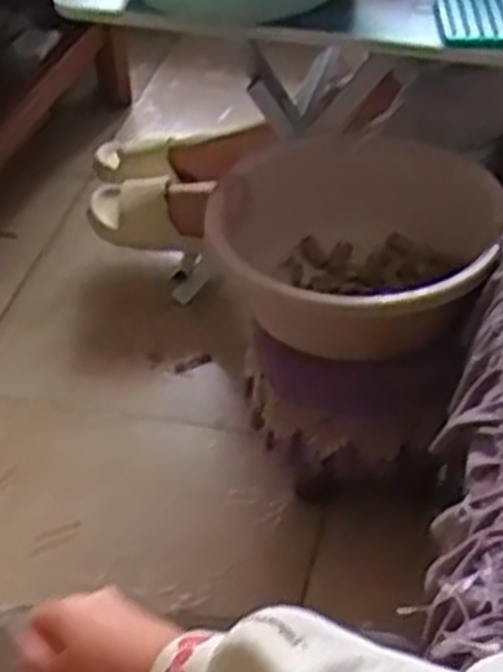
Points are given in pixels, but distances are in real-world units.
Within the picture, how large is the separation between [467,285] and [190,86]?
1289 mm

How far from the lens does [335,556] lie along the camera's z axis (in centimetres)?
126.5

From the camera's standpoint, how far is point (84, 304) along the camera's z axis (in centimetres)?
165.5

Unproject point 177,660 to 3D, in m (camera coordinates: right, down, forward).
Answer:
(-0.038, 0.164, 0.485)

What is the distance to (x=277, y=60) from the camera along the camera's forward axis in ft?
5.45

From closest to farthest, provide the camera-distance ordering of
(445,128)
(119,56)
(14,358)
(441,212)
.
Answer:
(441,212) < (445,128) < (14,358) < (119,56)

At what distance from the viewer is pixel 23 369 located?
157.8 cm

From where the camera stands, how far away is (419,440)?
1.19 m

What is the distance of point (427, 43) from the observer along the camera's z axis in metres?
1.17

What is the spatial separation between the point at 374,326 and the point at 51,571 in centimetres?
52.9

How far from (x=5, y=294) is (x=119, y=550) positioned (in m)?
0.58

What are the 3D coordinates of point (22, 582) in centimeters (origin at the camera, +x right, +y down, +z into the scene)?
(-29.2, 31.2, 123.8)

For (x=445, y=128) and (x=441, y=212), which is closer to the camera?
(x=441, y=212)

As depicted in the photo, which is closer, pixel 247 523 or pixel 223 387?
pixel 247 523

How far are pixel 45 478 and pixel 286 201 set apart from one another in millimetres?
509

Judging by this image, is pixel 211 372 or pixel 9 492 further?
pixel 211 372

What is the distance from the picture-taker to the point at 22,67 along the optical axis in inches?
74.64

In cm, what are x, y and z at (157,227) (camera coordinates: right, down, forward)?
(-14.8, -16.6, 160.4)

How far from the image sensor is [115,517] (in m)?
1.27

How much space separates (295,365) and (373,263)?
0.491 feet

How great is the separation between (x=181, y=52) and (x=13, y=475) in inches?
45.49

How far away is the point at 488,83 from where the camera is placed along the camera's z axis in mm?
1289

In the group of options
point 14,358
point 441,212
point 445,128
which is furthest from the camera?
point 14,358
